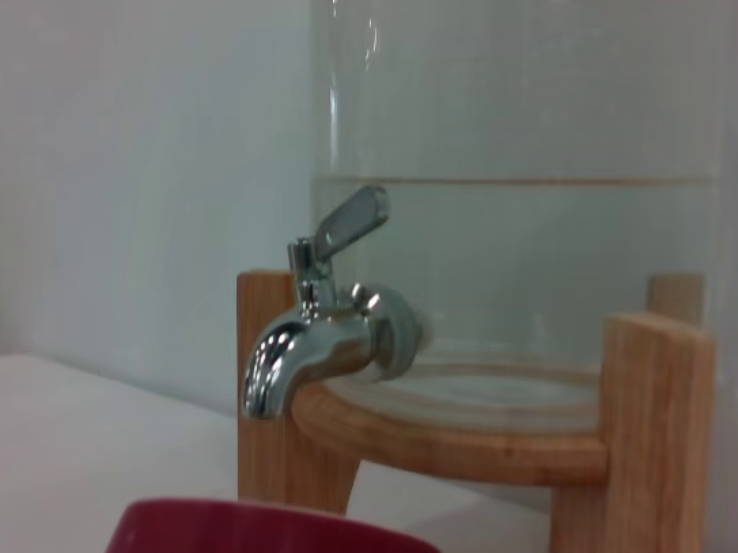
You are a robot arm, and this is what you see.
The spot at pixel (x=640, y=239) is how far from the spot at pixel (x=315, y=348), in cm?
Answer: The spot at pixel (x=640, y=239) lies at a distance from the spot at pixel (x=315, y=348) of about 11.6 centimeters.
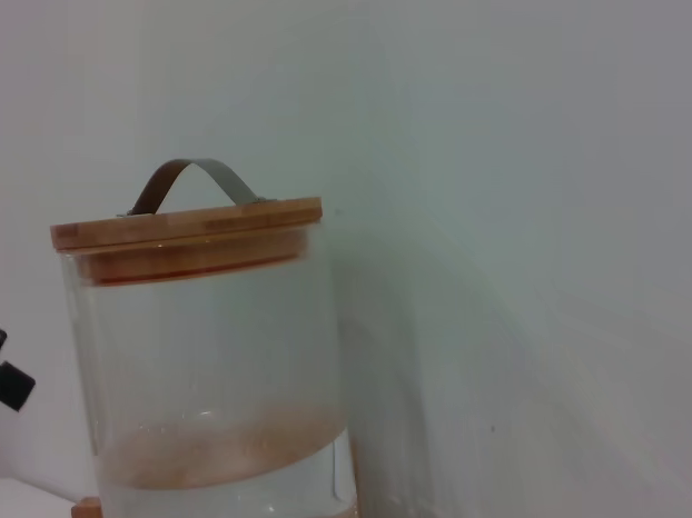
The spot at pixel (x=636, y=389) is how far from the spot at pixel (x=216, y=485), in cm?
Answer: The spot at pixel (x=636, y=389) lies at a distance from the spot at pixel (x=216, y=485) of about 23.4 centimeters.
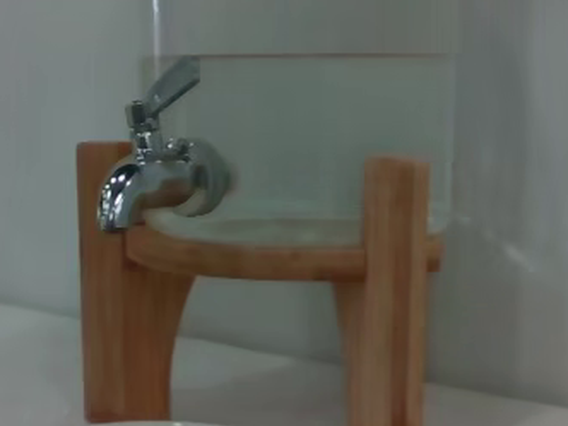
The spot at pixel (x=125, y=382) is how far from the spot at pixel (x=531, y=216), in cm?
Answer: The spot at pixel (x=125, y=382) lies at a distance from the spot at pixel (x=531, y=216) of about 23.5 centimeters.
